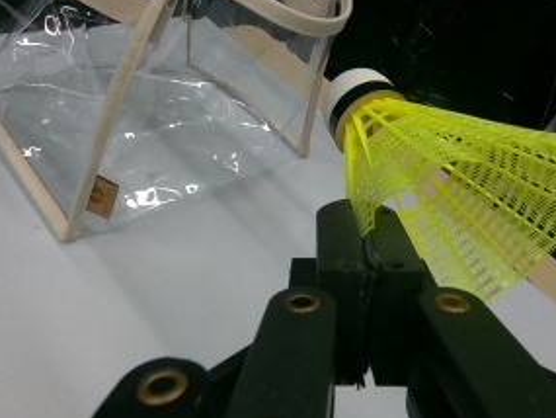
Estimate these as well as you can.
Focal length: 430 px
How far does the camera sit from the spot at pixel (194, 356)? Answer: ~29.1 centimeters
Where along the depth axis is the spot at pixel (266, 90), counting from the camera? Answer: ~53.0 centimeters
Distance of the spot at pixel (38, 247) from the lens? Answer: ~32.7 centimeters
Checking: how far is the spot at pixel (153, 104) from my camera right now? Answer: ~46.4 centimeters
